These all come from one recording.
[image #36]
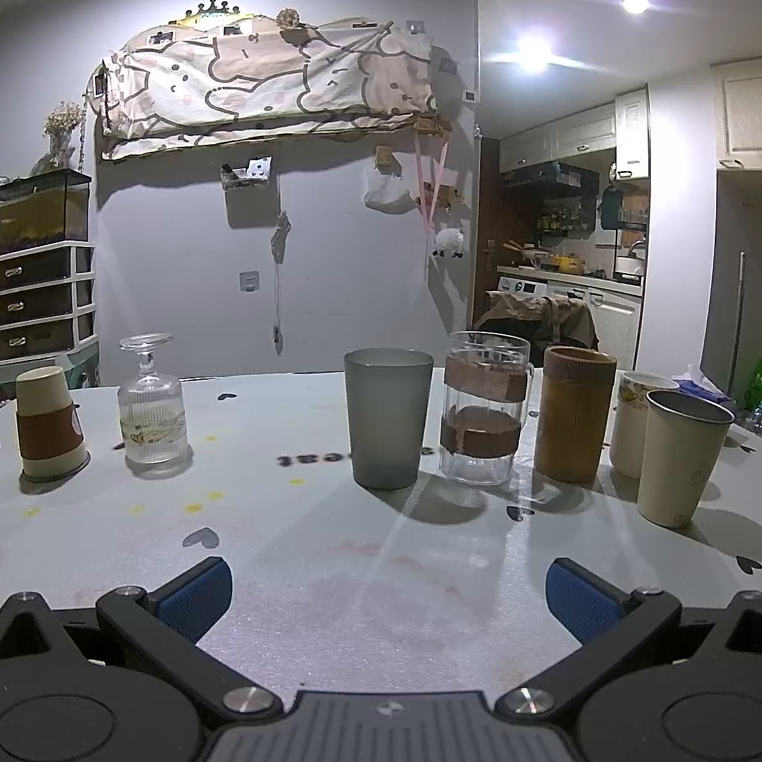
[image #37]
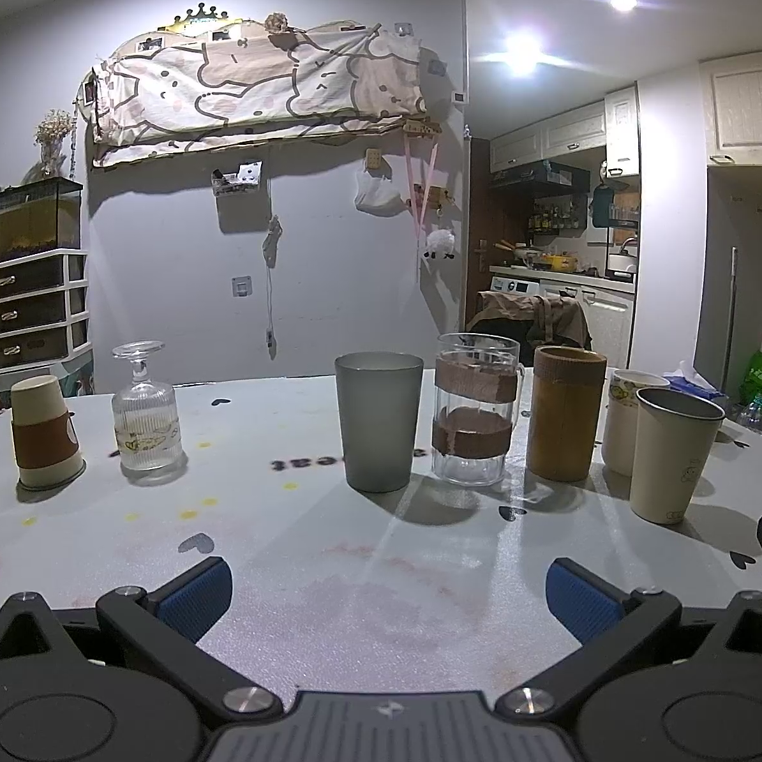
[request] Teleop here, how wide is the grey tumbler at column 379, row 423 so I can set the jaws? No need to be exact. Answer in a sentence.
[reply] The true width of the grey tumbler at column 379, row 423 is 6 cm.
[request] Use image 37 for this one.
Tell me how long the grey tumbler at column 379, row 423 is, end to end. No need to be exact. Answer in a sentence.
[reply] In real life, the grey tumbler at column 379, row 423 is about 13 cm long.
